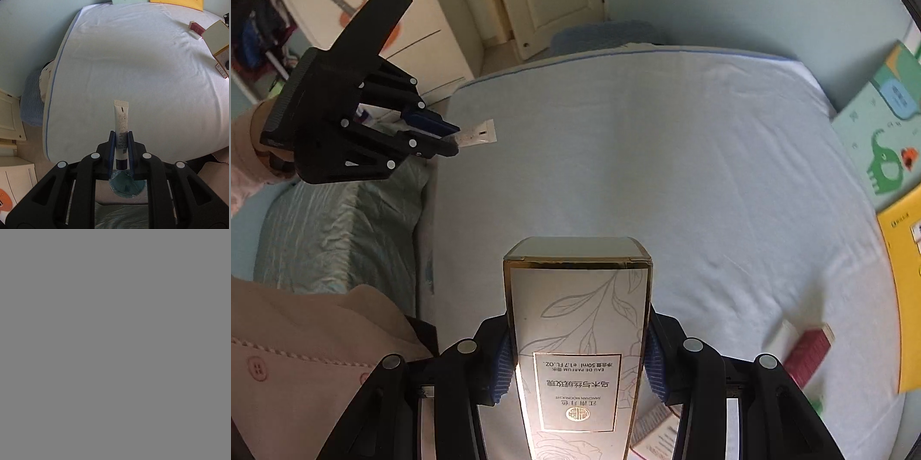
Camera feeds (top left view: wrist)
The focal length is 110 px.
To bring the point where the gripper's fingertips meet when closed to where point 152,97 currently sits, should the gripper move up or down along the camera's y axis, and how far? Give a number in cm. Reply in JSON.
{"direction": "up", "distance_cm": 6.6}

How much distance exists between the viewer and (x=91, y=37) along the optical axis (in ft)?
0.901

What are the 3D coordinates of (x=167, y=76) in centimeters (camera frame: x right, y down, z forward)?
(11.5, -8.4, 20.7)

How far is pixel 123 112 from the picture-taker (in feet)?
0.364

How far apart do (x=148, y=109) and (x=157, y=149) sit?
0.075 m

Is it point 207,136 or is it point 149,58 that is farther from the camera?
point 149,58

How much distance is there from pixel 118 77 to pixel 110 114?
0.081 meters

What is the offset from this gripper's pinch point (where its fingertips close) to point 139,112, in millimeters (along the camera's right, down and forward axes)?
(37, -36, 65)

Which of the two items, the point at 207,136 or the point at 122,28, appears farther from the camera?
the point at 122,28

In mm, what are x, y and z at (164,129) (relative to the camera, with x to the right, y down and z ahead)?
(90, 27, 182)

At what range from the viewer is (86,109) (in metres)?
0.210

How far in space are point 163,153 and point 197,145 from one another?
0.075 m

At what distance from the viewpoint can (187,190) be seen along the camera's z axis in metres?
0.039

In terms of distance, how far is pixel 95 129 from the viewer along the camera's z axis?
7.71 inches

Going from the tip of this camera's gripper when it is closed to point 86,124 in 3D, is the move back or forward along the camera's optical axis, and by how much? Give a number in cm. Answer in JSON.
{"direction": "forward", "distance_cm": 7.0}

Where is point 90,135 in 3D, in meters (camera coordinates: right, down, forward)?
(-0.045, 0.038, 0.193)

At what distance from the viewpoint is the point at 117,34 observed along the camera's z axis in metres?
0.264

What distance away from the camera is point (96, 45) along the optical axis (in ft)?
0.847

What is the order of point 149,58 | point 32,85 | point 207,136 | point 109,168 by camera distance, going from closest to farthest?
1. point 109,168
2. point 207,136
3. point 149,58
4. point 32,85

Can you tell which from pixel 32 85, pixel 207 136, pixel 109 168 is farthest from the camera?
pixel 32 85

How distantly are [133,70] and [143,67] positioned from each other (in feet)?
0.077

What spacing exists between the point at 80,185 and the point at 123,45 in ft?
0.986

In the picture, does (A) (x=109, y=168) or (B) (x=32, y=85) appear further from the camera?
(B) (x=32, y=85)

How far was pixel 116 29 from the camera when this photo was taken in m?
0.273

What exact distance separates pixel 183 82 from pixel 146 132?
0.142 m

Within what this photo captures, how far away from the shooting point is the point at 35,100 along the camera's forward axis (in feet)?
1.999

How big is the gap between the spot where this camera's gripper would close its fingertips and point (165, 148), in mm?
97
